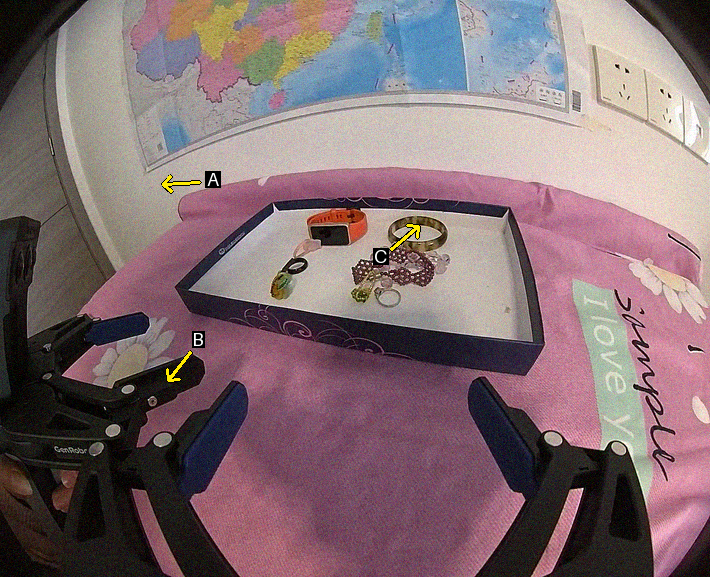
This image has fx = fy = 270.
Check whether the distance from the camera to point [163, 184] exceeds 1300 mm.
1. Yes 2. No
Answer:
2
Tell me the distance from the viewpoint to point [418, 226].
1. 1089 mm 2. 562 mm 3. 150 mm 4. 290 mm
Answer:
4
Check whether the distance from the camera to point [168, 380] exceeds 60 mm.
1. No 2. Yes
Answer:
2
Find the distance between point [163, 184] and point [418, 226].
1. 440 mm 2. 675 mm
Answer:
2
